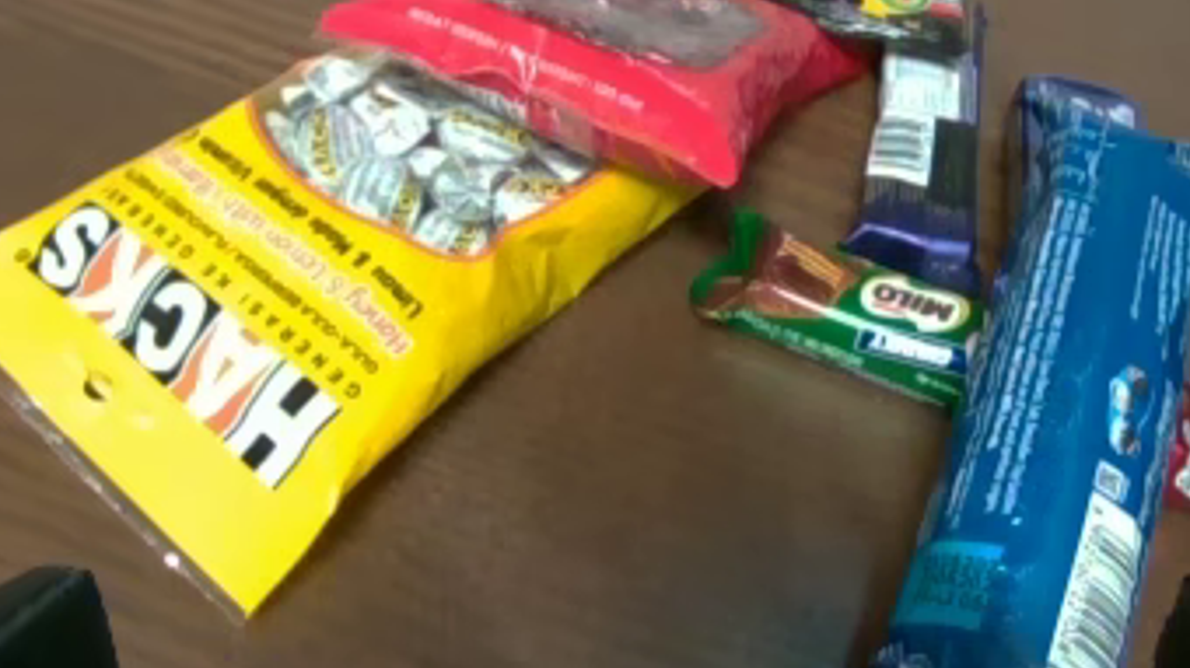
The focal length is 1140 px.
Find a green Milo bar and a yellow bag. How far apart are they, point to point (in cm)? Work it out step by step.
Green Milo bar: at (838, 309), depth ≈ 28.4 cm
Yellow bag: at (232, 316), depth ≈ 24.7 cm
Offset across the image ≈ 13.8 cm
Depth offset = 28.4 - 24.7 = 3.7 cm
Total distance = √(offset across the image² + depth offset²) = √(13.8² + 3.7²) = 14.3 cm
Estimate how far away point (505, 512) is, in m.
0.251
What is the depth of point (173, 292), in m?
0.250
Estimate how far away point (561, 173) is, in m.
0.283
